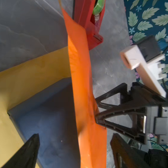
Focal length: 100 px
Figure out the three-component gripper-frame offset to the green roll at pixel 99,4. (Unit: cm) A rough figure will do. right 6, up 14, forward 23
